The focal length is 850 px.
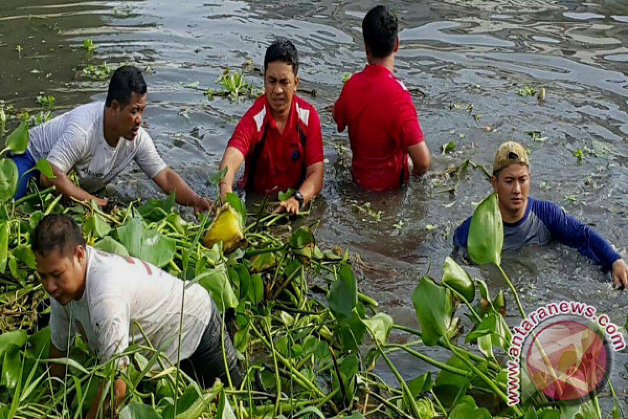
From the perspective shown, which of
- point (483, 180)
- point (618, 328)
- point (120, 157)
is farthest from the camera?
point (483, 180)

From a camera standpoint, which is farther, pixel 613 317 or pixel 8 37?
pixel 8 37

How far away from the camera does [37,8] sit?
9945 millimetres

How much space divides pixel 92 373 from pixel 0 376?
74 centimetres

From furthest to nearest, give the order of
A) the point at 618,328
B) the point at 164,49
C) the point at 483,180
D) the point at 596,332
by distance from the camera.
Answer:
the point at 164,49 → the point at 483,180 → the point at 618,328 → the point at 596,332

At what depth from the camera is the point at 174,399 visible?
9.92 feet

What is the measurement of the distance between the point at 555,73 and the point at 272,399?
230 inches

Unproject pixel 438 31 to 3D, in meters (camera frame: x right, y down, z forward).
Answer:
(1.41, -2.02, 9.66)

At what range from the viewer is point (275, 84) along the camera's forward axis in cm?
579

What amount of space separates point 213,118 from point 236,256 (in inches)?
128

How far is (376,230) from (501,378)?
98.4 inches

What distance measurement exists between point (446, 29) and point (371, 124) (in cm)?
405

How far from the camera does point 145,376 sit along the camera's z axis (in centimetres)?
346

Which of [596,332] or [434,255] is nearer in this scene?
[596,332]

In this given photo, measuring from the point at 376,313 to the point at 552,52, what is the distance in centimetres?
543

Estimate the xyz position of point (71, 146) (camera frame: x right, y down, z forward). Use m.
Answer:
(-1.48, -0.38, 5.20)

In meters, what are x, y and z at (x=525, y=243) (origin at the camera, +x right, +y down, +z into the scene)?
(1.32, 0.21, 5.32)

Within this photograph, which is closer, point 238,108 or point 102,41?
point 238,108

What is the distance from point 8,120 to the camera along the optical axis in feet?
23.2

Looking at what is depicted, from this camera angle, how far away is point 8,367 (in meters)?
3.60

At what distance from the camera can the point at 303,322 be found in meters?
4.21

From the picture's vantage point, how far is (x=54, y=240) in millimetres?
3230

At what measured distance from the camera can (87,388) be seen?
3.16 meters
